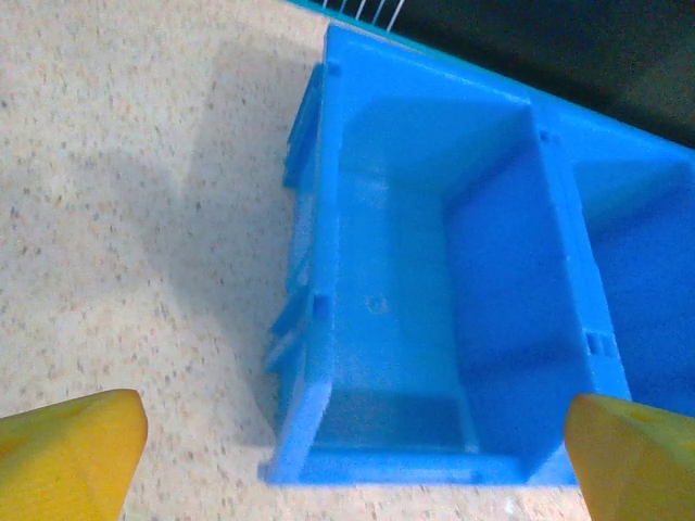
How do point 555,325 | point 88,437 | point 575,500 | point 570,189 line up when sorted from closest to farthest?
point 88,437 < point 555,325 < point 570,189 < point 575,500

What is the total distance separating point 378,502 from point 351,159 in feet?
0.77

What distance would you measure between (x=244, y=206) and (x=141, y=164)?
0.07 meters

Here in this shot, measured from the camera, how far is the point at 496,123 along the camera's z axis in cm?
28.9

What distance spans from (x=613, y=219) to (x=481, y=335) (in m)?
0.20

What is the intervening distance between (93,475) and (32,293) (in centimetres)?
20.2

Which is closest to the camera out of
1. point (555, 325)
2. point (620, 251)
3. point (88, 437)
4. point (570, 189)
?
point (88, 437)

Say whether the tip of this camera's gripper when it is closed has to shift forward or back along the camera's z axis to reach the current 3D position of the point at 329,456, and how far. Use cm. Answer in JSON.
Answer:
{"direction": "forward", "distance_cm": 10.4}

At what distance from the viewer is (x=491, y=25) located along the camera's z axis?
46.0cm

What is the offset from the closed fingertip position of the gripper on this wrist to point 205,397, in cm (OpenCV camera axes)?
(-8.3, 4.5, 14.9)

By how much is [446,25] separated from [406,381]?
0.39 m

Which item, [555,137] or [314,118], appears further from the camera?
[555,137]

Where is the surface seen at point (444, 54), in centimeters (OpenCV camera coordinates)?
(11.1, -23.5, 48.1)

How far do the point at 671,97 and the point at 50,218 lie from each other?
0.68m

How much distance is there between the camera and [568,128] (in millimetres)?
295

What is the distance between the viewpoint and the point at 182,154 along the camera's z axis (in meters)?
0.30

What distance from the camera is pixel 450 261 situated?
13.29 inches

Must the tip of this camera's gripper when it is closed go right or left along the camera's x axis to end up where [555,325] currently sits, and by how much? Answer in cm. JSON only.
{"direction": "right", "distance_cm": 11.1}

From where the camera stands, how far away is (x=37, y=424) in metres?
0.07

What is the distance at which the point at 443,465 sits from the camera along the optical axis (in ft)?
0.71

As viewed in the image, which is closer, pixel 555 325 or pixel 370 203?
pixel 555 325

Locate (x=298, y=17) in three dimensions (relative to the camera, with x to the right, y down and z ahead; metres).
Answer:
(-0.048, -0.234, 0.405)

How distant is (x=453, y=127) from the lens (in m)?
0.29

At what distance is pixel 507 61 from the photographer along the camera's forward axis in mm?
498

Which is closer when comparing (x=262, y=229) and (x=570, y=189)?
(x=570, y=189)

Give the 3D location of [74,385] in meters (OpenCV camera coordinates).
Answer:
(-0.145, 0.067, 0.222)

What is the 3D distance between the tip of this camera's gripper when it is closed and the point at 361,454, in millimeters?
130
